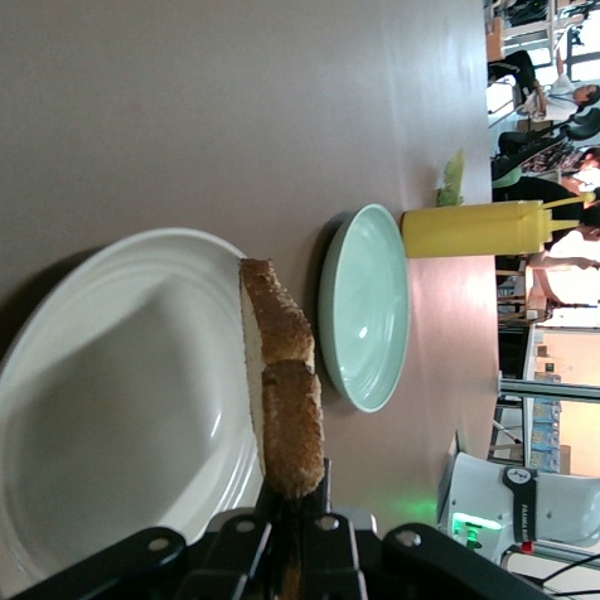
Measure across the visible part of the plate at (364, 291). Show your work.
Physical size: about 19.5 cm
Edge pixels: (360, 211), (368, 411)
Size in the image = sqrt((368 - 360)^2 + (411 - 211)^2) = 200 px
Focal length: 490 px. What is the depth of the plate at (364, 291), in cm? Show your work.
Distance from the camera = focal length * physical size / size in the image = 490 * 19.5 / 200 = 47.8 cm
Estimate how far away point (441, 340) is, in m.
0.862
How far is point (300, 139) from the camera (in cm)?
40.2
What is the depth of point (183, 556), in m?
0.111
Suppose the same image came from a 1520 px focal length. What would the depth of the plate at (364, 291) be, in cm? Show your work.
Distance from the camera = focal length * physical size / size in the image = 1520 * 19.5 / 200 = 148.2 cm
